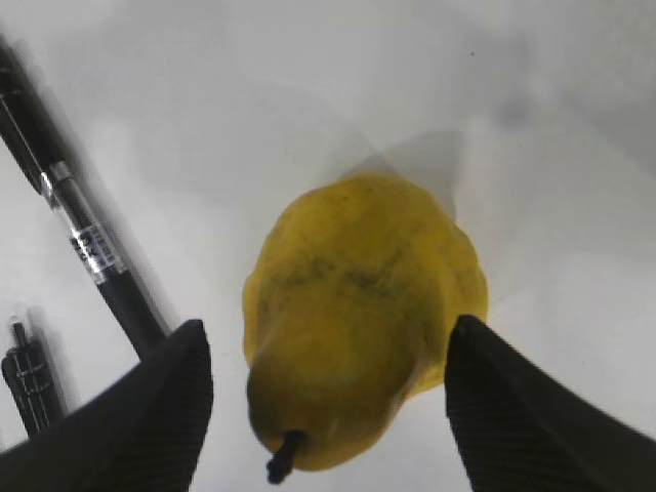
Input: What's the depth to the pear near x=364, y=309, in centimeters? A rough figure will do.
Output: 11 cm.
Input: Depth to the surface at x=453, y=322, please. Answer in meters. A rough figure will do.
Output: 0.14 m.
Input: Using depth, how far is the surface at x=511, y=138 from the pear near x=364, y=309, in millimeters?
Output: 93 mm.
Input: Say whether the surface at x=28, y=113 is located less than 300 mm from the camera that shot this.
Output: Yep.
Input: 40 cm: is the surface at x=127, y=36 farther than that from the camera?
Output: Nope.
